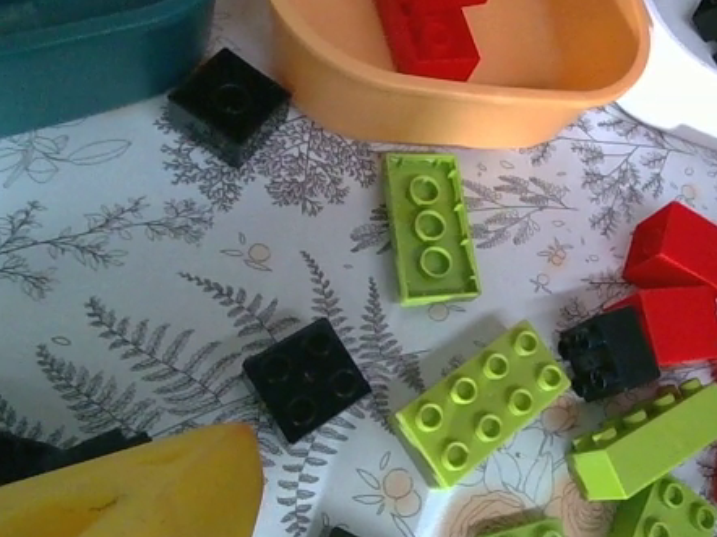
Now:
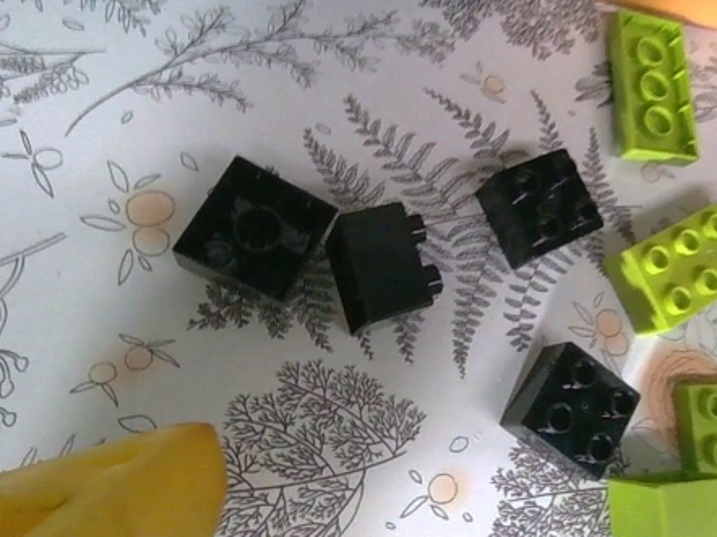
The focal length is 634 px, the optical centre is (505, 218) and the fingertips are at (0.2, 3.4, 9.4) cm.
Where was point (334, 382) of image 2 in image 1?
out of view
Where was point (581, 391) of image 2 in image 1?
out of view
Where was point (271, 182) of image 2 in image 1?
out of view
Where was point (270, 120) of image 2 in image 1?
out of view
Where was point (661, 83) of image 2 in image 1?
[437, 220]
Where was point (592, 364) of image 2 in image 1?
out of view
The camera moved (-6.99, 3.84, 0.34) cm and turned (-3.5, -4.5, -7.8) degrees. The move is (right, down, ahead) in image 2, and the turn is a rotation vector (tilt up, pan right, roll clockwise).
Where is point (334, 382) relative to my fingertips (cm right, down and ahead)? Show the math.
In image 1: out of view, so can't triangulate
Depth by eye ≈ 19.1 cm
Right of the camera = (x − centre x) × depth ÷ focal length = (334 − 505) × 19.1 ÷ 634 = -5.2 cm
Down from the camera = (y − centre y) × depth ÷ focal length = (382 − 218) × 19.1 ÷ 634 = 4.9 cm
From the fingertips = (right, down, depth) − fingertips = (-5.2, 4.9, 19.1) − (0.2, 3.4, 9.4) = (-5.4, 1.5, 9.7) cm
Between the fingers? no
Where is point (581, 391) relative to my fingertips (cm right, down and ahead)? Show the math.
In image 1: out of view, so can't triangulate
Depth by eye ≈ 19.9 cm
Right of the camera = (x − centre x) × depth ÷ focal length = (581 − 505) × 19.9 ÷ 634 = 2.4 cm
Down from the camera = (y − centre y) × depth ÷ focal length = (391 − 218) × 19.9 ÷ 634 = 5.4 cm
From the fingertips = (right, down, depth) − fingertips = (2.4, 5.4, 19.9) − (0.2, 3.4, 9.4) = (2.2, 2.0, 10.5) cm
Between the fingers? no
